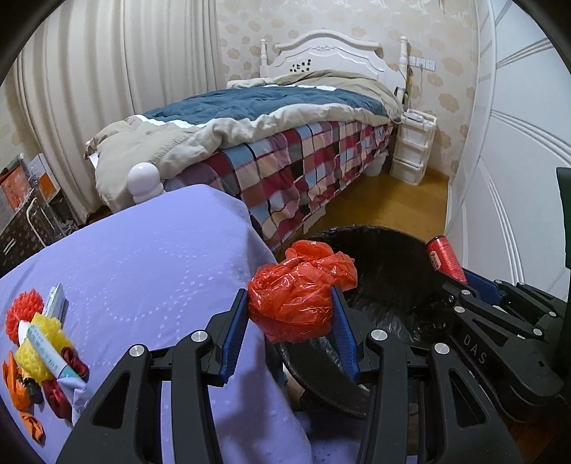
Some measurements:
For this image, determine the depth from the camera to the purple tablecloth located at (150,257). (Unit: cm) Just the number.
19.2
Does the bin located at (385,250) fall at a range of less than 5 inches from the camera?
No
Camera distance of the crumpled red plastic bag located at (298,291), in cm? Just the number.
10.5
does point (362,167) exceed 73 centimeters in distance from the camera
Yes
